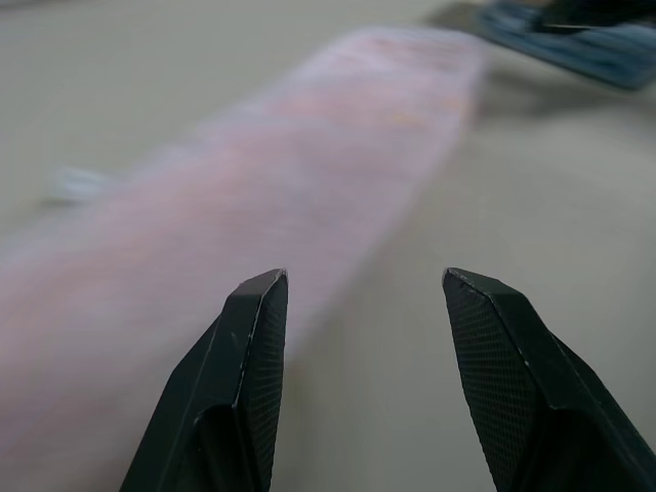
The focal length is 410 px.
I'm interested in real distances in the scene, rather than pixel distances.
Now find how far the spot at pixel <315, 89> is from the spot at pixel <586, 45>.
Approx. 240 mm

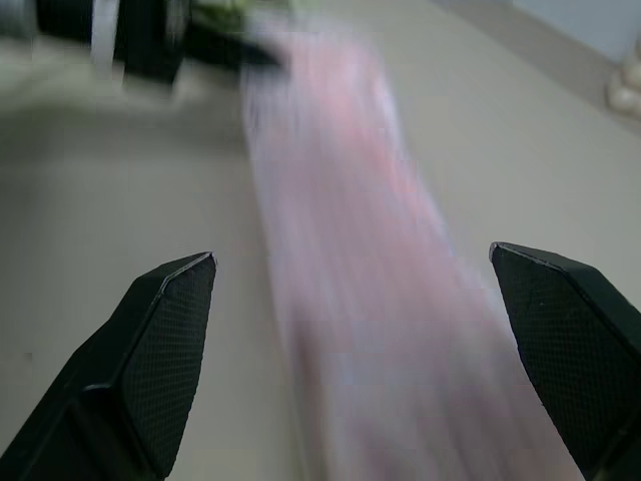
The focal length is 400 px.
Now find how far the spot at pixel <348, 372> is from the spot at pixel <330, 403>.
Approx. 15 mm

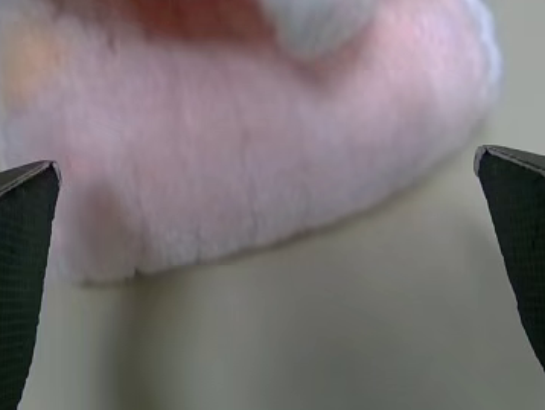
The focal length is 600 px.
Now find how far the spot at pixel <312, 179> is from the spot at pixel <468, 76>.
Approx. 48 mm

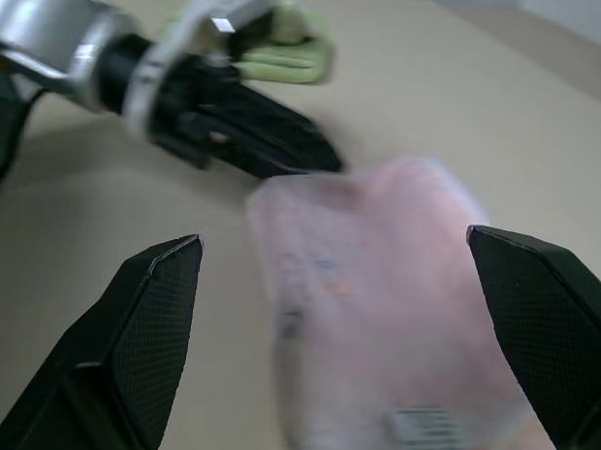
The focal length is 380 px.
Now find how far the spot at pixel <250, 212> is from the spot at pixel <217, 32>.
Approx. 101 mm

